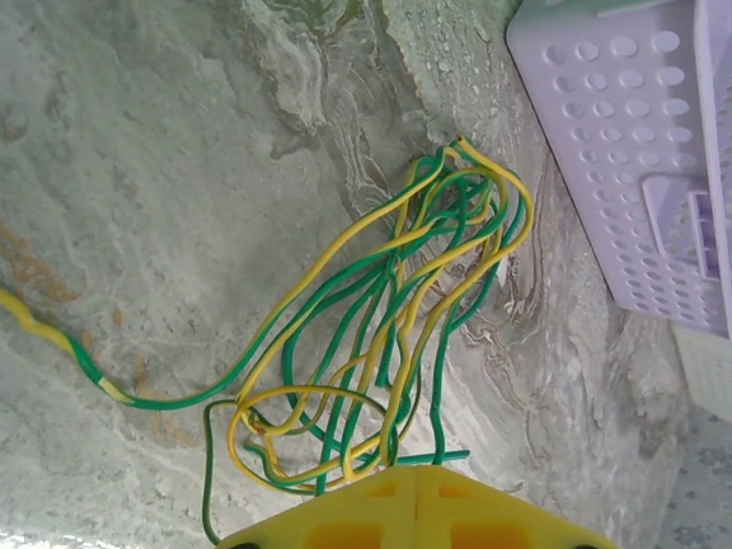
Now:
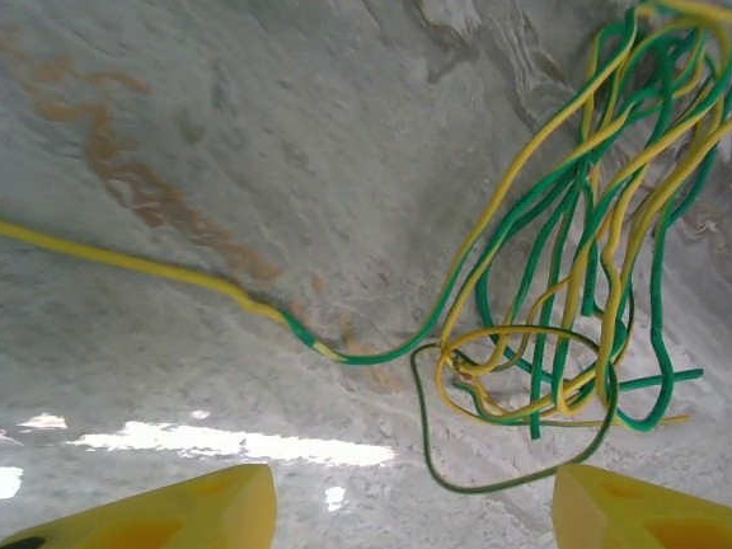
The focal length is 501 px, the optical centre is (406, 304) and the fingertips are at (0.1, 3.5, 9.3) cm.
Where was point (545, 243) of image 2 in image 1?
[352, 321]
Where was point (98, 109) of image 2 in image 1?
out of view
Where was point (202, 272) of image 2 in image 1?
out of view
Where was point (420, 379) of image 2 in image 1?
[211, 436]
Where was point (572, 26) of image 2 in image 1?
[398, 148]
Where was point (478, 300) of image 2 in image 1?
[283, 365]
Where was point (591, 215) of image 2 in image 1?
[393, 300]
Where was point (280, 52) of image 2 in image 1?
[131, 86]
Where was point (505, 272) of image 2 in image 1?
[312, 342]
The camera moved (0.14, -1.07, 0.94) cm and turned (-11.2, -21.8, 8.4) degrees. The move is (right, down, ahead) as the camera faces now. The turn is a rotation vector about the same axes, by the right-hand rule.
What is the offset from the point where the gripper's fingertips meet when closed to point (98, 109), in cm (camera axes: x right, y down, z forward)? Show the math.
Same point in image 1: out of view, so can't triangulate
Depth ≈ 10.1 cm
Right of the camera = (x - centre x) × depth / focal length = (98 - 406) × 10.1 / 501 = -6.2 cm
Down from the camera = (y - centre y) × depth / focal length = (109 - 304) × 10.1 / 501 = -3.9 cm
From the fingertips = (right, down, depth) - fingertips = (-6.2, -3.9, 10.1) - (0.1, 3.5, 9.3) = (-6.3, -7.4, 0.8) cm
Between the fingers? no
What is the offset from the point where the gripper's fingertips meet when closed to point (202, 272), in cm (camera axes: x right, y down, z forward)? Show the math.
Same point in image 1: out of view, so can't triangulate
Depth ≈ 11.8 cm
Right of the camera = (x - centre x) × depth / focal length = (202 - 406) × 11.8 / 501 = -4.8 cm
Down from the camera = (y - centre y) × depth / focal length = (272 - 304) × 11.8 / 501 = -0.8 cm
From the fingertips = (right, down, depth) - fingertips = (-4.8, -0.8, 11.8) - (0.1, 3.5, 9.3) = (-4.9, -4.3, 2.5) cm
Between the fingers? no
